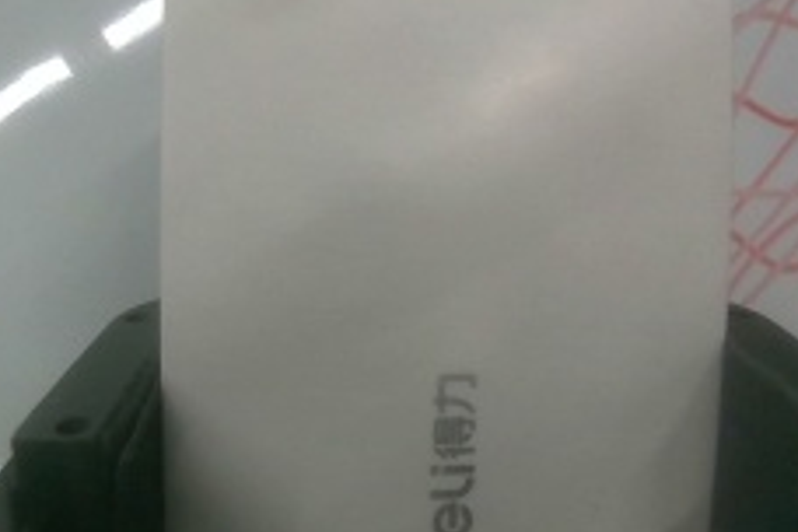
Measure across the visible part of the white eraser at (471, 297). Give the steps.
Real span ≈ 6.2 cm
Edge pixels: (162, 297), (726, 297)
Apparent span = 726 − 162 = 564 px
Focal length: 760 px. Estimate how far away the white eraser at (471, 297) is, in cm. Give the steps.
Distance = focal length × real span / apparent span = 760 × 6.2 / 564 = 8.4 cm
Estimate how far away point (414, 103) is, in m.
0.08
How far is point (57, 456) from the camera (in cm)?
6.7
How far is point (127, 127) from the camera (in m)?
0.13
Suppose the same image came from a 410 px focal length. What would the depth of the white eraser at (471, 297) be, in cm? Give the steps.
Distance = focal length × real span / apparent span = 410 × 6.2 / 564 = 4.5 cm
